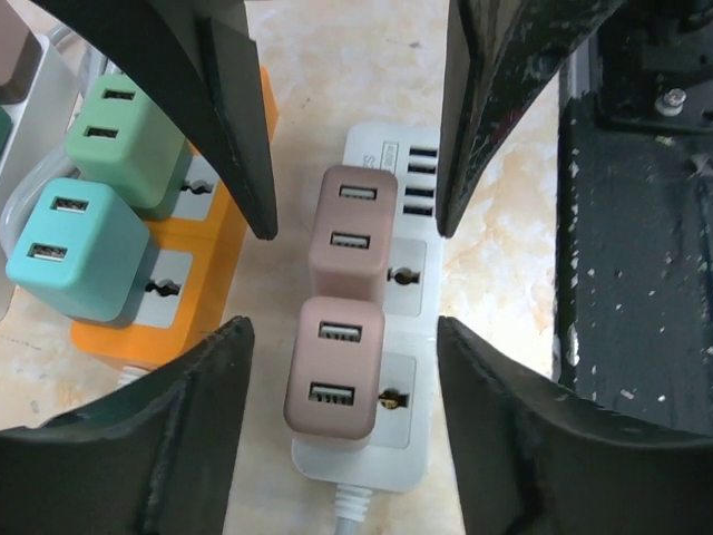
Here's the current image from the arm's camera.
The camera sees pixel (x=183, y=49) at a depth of 9.7 cm.
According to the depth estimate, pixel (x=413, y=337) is 18.6 cm from the camera.
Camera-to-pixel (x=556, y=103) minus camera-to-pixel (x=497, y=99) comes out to 15.7 cm.
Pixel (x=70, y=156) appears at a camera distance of 17.0 cm.
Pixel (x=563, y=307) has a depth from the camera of 22.3 cm.
